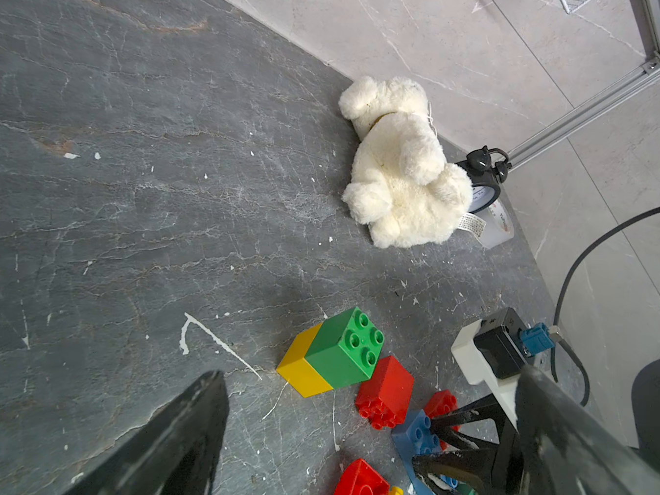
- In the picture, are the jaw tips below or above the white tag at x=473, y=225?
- In the picture, the jaw tips are below the white tag at x=473, y=225.
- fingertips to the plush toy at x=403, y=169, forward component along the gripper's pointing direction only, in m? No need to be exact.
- Still 0.25 metres.
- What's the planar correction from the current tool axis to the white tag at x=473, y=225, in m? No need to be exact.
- The gripper should go 0.13 metres to the right and 0.12 metres down.
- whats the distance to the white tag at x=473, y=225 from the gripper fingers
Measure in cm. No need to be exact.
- Close to 34 centimetres.
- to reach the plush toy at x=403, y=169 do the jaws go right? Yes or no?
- yes
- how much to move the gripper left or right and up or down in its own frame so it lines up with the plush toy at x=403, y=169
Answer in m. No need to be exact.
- To center the plush toy at x=403, y=169 on the tool axis, the gripper moves 0.03 metres to the right and 0.03 metres down.
